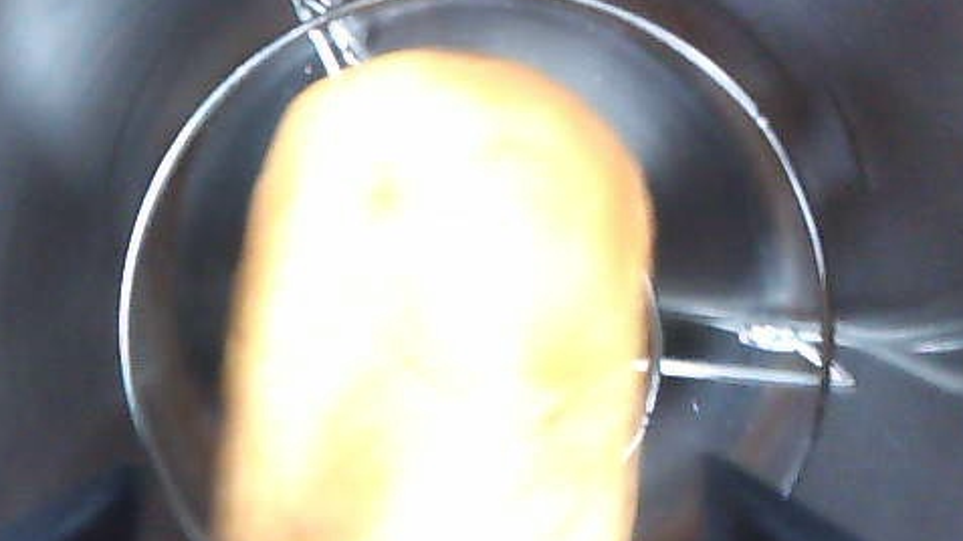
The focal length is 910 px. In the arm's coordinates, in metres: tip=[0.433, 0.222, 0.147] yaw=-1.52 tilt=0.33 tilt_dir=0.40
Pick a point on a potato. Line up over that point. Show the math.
Potato: at (435, 398)
Going straight down, the gripper lands at: (427, 490)
Gap right in the image ≈ 0.003 m
Gap up in the image ≈ 0.017 m
Image right, in the arm's axes = (cos(yaw), sin(yaw)) = (cos(-1.52), sin(-1.52)) = (0.051, -0.999)
Image up, in the arm's axes = (-sin(yaw), cos(yaw)) = (0.999, 0.051)
Move = gap right × image right + gap up × image up = 0.003 × (0.051, -0.999) + 0.017 × (0.999, 0.051) = (0.017, -0.002) m
Goal = tip + move = (0.433, 0.222) + (0.017, -0.002) = (0.450, 0.220) m
Distance to move = √(0.017² + (-0.002)²) = 0.017 m
Lined up to begin with (within 0.02 m)? 0.017 < 0.02, so yes
